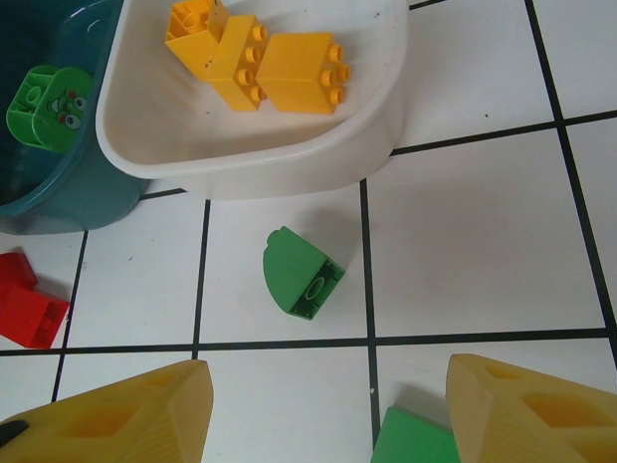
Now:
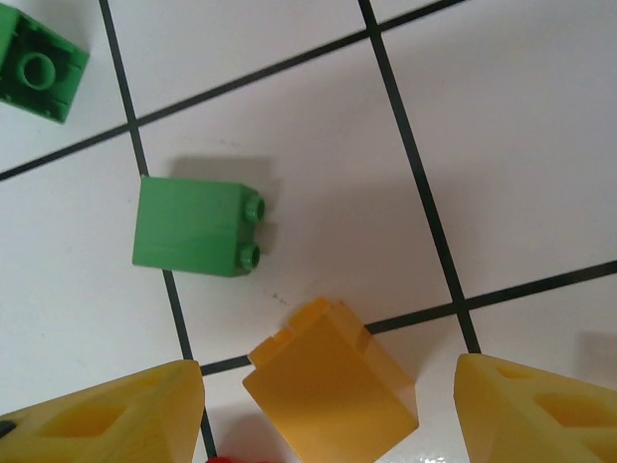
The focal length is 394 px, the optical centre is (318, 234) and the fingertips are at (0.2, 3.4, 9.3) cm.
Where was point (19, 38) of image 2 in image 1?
[319, 272]
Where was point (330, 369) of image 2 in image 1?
out of view
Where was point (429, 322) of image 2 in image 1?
out of view
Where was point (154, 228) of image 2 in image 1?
[391, 460]
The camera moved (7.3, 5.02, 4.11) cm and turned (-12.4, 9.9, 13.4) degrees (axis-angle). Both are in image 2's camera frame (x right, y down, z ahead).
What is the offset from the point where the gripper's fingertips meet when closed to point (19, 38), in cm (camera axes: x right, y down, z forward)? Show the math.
Same point in image 1: (319, 272)
Lens distortion: small
Corrected for the turn = (319, 272) rotated by (12.4, -9.9, -13.4) degrees = (249, 194)
Disparity in x = 249 - 19 = 230 px
Pixels from centre = 249 - 318 = -69 px
Depth = (focal length · move right - pixels from centre · move ahead) / disparity = (394 · 7.3 - (-69) · 4.11) / 230 = (2876.2 - (-283.59)) / 230 = 3159.79 / 230 = 13.7 cm
Right of the camera = (x - centre x) · depth / focal length = (19 - 318) · 13.7 / 394 = -10.4 cm
Down from the camera = (y - centre y) · depth / focal length = (38 - 234) · 13.7 / 394 = -6.8 cm
Offset = (right, down, depth) - fingertips = (-10.4, -6.8, 13.7) - (0.2, 3.4, 9.3) = (-10.6, -10.2, 4.4) cm
Is that point where the fingertips would close? no
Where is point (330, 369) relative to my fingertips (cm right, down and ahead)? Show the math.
Same point in image 1: out of view, so can't triangulate
Estimated depth ≈ 10.5 cm
Right of the camera = (x - centre x) · depth / focal length = (330 - 318) · 10.5 / 394 = 0.3 cm
Down from the camera = (y - centre y) · depth / focal length = (369 - 234) · 10.5 / 394 = 3.6 cm
Offset = (right, down, depth) - fingertips = (0.3, 3.6, 10.5) - (0.2, 3.4, 9.3) = (0.1, 0.2, 1.2) cm
Is that point where the fingertips would close? maybe
